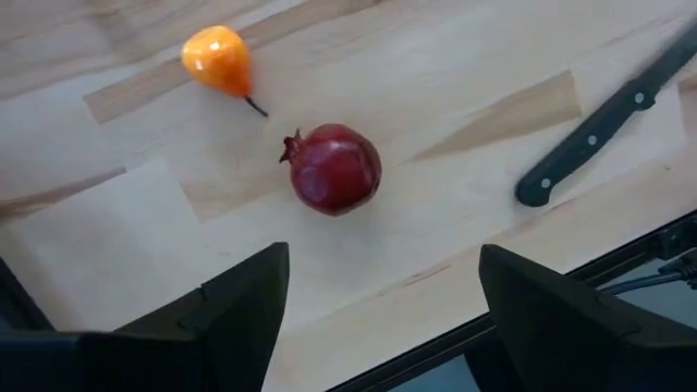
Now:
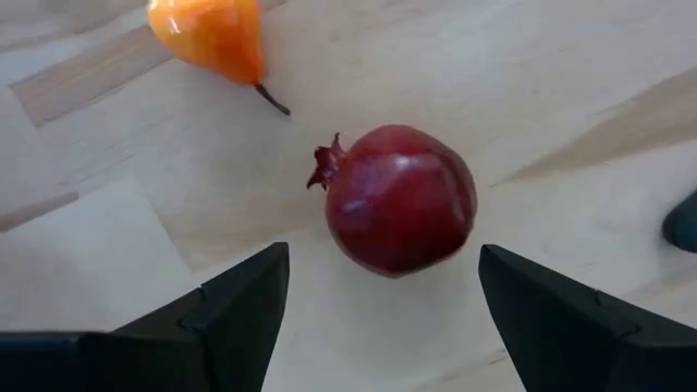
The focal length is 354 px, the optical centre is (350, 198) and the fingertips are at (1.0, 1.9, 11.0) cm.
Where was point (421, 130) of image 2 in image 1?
[348, 126]
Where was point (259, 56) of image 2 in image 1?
[249, 80]
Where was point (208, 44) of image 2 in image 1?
[218, 74]
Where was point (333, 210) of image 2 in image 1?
[294, 176]
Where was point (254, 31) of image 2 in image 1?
[246, 66]
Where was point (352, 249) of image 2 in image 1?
[306, 198]
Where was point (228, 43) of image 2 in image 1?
[229, 73]
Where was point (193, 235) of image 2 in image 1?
[203, 197]
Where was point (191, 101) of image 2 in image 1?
[203, 107]
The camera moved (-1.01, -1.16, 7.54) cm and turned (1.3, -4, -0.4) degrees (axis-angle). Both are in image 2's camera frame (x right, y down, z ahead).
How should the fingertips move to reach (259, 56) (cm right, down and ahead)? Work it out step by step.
In image 1: (249, 80)
Lens distortion: small
Without the rotation = (249, 80) rotated by (-1.3, 4, 0.4) degrees = (277, 90)
Shift in y = 90 − 56 = 34 px
Pixels from centre = 90 − 198 = -108 px
Depth = (focal length × move down − pixels from centre × move ahead) ÷ shift = (354 × (-1.16) − (-108) × 7.54) ÷ 34 = (-410.64 − (-814.32)) ÷ 34 = 403.68 ÷ 34 = 11.9 cm
Right of the camera = (x − centre x) × depth ÷ focal length = (259 − 350) × 11.9 ÷ 354 = -3.1 cm
Down from the camera = (y − centre y) × depth ÷ focal length = (56 − 198) × 11.9 ÷ 354 = -4.8 cm
From the fingertips = (right, down, depth) − fingertips = (-3.1, -4.8, 11.9) − (1.0, 1.9, 11.0) = (-4.1, -6.7, 0.9) cm
Would the fingertips close on that exact spot? no
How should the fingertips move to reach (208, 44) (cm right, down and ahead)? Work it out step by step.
In image 1: (218, 74)
Lens distortion: small
Without the rotation = (218, 74) rotated by (-1.3, 4, 0.4) degrees = (247, 85)
Shift in y = 85 − 44 = 41 px
Pixels from centre = 85 − 198 = -113 px
Depth = (focal length × move down − pixels from centre × move ahead) ÷ shift = (354 × (-1.16) − (-113) × 7.54) ÷ 41 = (-410.64 − (-852.02)) ÷ 41 = 441.38 ÷ 41 = 10.8 cm
Right of the camera = (x − centre x) × depth ÷ focal length = (208 − 350) × 10.8 ÷ 354 = -4.3 cm
Down from the camera = (y − centre y) × depth ÷ focal length = (44 − 198) × 10.8 ÷ 354 = -4.7 cm
From the fingertips = (right, down, depth) − fingertips = (-4.3, -4.7, 10.8) − (1.0, 1.9, 11.0) = (-5.3, -6.6, -0.2) cm
Would the fingertips close on that exact spot? no
